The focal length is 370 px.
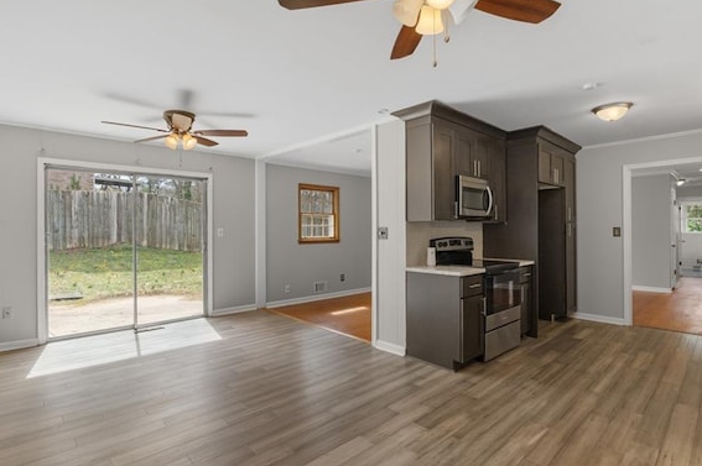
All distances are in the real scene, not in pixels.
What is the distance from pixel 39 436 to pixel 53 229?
2.98m

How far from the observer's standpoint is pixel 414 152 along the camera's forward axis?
12.3 feet

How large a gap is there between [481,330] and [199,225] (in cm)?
427

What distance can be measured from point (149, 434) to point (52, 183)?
366 centimetres

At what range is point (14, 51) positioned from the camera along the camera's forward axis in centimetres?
257

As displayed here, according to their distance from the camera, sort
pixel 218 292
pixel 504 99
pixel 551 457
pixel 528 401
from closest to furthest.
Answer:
pixel 551 457 < pixel 528 401 < pixel 504 99 < pixel 218 292

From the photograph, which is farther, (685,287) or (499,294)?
(685,287)

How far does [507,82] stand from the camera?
3.06 m

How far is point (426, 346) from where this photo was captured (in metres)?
3.61

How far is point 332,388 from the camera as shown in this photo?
306 centimetres

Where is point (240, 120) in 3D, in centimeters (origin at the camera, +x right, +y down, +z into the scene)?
(-124, -127, 420)

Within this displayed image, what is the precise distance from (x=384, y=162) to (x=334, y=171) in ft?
10.7

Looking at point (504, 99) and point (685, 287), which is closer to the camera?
point (504, 99)

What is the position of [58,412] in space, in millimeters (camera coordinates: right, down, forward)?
(-2128, 1310, 2741)

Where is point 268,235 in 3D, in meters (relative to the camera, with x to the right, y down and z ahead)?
(-1.41, 0.04, 6.37)

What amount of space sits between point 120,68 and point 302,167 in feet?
13.3

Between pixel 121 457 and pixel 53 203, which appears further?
pixel 53 203

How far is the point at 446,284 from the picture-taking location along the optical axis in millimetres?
3442

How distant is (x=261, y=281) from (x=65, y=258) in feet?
8.62

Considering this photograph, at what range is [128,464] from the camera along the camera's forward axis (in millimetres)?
2110

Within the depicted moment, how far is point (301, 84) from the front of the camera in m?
3.17

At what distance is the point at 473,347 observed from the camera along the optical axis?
11.3 feet

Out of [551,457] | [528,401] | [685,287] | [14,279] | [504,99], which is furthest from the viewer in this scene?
[685,287]
